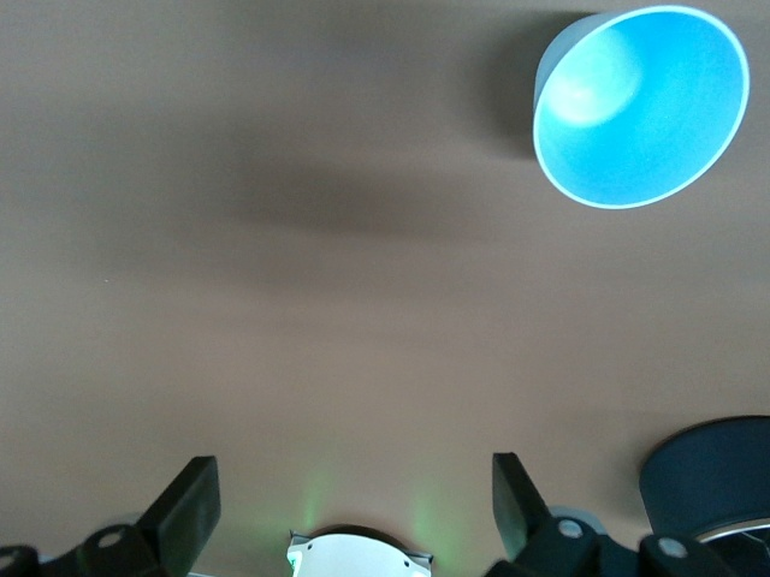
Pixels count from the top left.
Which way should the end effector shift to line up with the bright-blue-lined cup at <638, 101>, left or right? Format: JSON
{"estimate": "right"}
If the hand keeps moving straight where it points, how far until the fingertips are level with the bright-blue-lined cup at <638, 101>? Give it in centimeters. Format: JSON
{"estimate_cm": 8.7}
